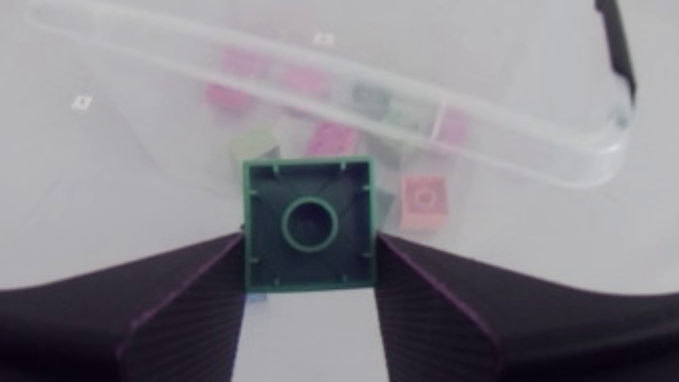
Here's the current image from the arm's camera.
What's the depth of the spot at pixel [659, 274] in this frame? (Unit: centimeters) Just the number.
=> 29.3
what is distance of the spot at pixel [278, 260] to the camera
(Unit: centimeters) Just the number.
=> 10.3
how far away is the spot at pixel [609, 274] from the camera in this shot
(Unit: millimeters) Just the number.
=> 294
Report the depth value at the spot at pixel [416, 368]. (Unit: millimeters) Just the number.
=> 77
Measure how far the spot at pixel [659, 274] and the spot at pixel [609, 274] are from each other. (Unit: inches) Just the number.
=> 2.1
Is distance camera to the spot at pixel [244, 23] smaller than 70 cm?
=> Yes.
